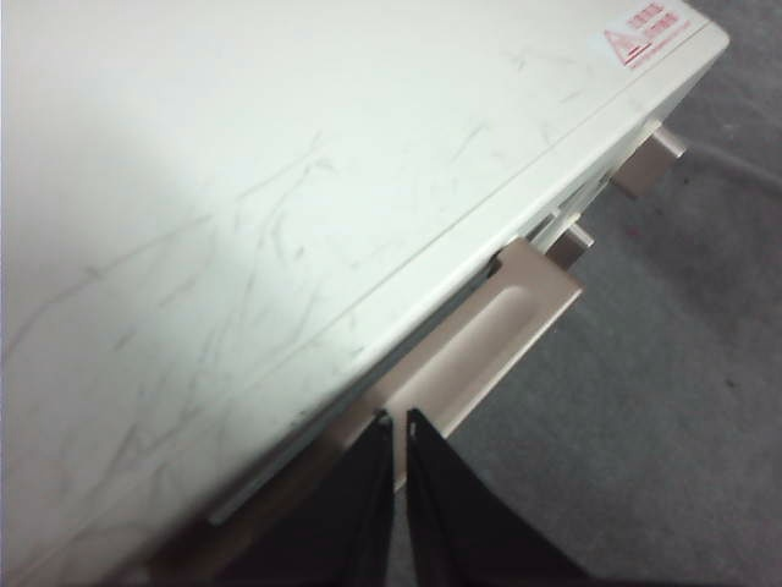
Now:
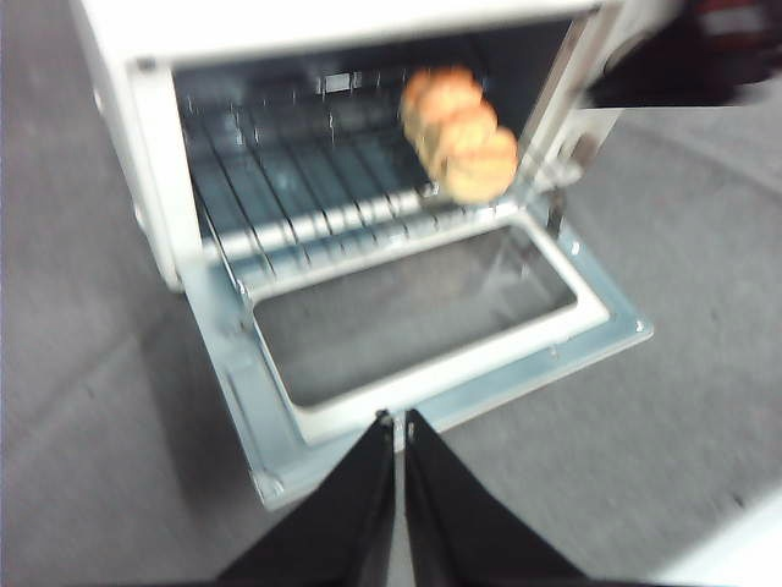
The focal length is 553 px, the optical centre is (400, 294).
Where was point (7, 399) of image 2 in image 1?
out of view
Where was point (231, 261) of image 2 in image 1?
out of view
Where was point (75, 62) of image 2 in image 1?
out of view
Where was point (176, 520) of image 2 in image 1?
out of view
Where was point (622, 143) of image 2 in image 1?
hidden
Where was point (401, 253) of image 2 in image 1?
hidden
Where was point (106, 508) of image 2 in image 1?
out of view
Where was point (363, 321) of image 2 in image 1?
out of view
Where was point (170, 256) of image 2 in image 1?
out of view
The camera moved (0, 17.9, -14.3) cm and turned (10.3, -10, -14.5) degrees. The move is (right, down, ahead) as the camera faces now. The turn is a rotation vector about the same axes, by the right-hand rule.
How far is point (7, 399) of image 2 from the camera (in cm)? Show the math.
In image 1: out of view, so can't triangulate
Estimated depth ~ 33.2 cm
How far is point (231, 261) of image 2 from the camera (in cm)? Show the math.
In image 1: out of view, so can't triangulate
Estimated depth ~ 37.2 cm
